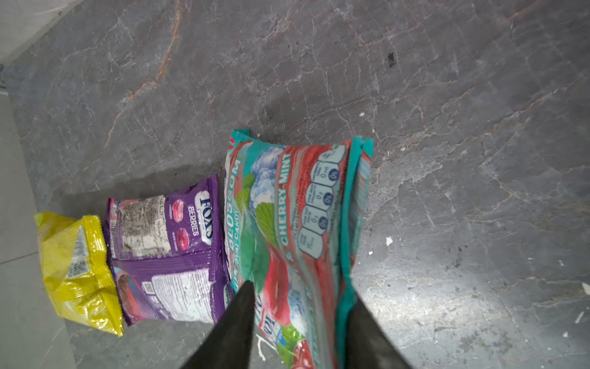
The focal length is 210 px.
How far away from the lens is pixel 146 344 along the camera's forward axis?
0.849 ft

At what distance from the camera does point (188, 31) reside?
194 millimetres

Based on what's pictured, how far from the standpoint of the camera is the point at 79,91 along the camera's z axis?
9.98 inches

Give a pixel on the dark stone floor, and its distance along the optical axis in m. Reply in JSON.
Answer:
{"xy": [383, 80], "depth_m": 0.146}

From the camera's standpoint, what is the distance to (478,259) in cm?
13.8

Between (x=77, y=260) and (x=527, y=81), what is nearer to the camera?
(x=527, y=81)

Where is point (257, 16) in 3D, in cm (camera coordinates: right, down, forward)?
(-3.1, -12.2, 17.1)

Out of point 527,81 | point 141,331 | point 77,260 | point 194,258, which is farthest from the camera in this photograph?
point 141,331

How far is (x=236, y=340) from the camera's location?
71 millimetres

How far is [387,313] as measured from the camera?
160 millimetres

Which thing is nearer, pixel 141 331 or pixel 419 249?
pixel 419 249

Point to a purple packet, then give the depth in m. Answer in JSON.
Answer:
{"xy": [166, 252], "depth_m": 0.183}

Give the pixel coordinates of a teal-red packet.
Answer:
(288, 223)

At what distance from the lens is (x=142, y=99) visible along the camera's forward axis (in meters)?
0.222

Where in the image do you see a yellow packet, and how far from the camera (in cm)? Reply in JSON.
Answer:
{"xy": [76, 271], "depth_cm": 21.0}

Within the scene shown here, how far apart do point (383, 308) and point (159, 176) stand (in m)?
0.244

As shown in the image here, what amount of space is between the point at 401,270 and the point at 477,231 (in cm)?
5.5

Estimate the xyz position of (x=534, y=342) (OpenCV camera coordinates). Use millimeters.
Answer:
(154, 101, 133)

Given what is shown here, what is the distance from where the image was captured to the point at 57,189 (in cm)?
29.0

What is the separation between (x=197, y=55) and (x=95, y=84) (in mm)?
153

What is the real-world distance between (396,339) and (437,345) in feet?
0.090
